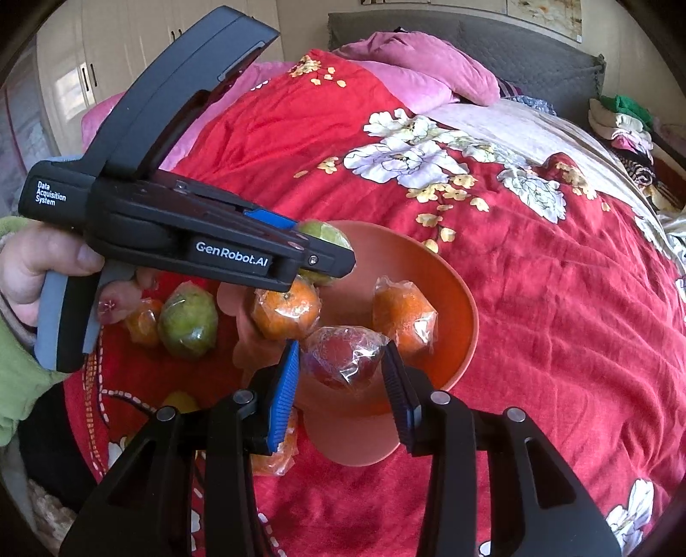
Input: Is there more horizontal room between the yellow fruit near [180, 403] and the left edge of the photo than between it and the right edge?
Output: no
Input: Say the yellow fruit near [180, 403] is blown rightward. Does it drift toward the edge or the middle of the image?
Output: the middle
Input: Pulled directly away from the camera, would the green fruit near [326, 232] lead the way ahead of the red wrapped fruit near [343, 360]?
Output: yes
